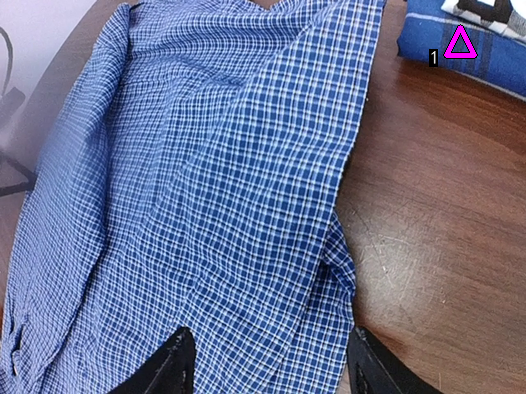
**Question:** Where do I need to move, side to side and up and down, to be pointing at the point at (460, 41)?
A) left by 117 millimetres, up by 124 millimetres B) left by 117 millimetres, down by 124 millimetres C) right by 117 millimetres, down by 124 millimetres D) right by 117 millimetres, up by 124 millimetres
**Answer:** D

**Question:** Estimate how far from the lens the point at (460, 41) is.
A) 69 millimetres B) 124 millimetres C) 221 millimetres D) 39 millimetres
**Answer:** B

